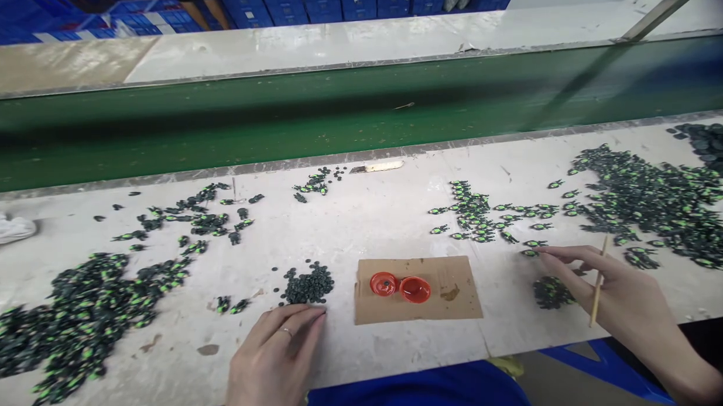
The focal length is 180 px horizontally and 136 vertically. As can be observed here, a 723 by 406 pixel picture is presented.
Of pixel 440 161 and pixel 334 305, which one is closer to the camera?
pixel 334 305

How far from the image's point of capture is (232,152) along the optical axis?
393 mm

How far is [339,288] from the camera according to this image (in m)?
0.264

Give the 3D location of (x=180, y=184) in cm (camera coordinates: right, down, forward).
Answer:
(-34.0, -4.7, 36.5)

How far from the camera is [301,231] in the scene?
1.004 ft

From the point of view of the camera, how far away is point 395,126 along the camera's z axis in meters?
0.403

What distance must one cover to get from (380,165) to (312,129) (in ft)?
0.665

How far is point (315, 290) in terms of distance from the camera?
26.1 cm

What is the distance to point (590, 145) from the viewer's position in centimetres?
33.5

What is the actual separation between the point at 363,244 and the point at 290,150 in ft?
0.962

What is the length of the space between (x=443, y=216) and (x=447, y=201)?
3.9cm

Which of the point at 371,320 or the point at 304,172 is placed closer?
the point at 371,320

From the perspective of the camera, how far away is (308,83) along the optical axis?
1.593ft

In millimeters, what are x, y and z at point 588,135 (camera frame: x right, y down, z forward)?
(478, -188, 346)

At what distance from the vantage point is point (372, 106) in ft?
1.436

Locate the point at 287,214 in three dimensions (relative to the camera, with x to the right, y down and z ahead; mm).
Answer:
(-126, 26, 321)

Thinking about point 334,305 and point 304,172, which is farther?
point 304,172

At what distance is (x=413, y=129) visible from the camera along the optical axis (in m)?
0.398

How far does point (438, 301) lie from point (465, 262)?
0.079 m

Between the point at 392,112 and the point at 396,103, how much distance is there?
1.52 inches

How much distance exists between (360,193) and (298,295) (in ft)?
0.724
